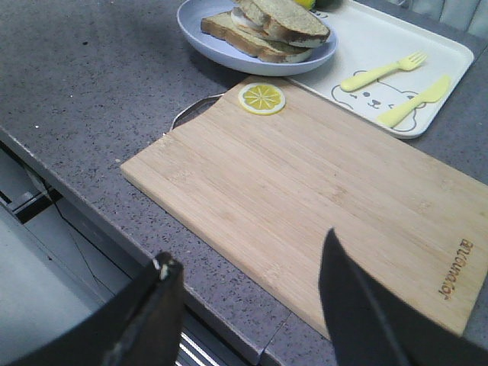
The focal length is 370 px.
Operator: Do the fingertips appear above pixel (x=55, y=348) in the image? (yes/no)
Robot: Yes
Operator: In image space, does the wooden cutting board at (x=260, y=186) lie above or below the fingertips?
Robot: Above
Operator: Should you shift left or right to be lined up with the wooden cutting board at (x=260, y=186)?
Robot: Right
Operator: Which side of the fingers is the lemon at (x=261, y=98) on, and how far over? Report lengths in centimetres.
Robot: Right 2 centimetres
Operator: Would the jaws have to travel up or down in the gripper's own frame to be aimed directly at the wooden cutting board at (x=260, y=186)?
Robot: Down
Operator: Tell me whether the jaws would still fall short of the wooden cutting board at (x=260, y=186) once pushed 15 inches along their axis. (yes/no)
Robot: No
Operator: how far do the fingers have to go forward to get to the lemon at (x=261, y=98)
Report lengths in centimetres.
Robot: 36 centimetres
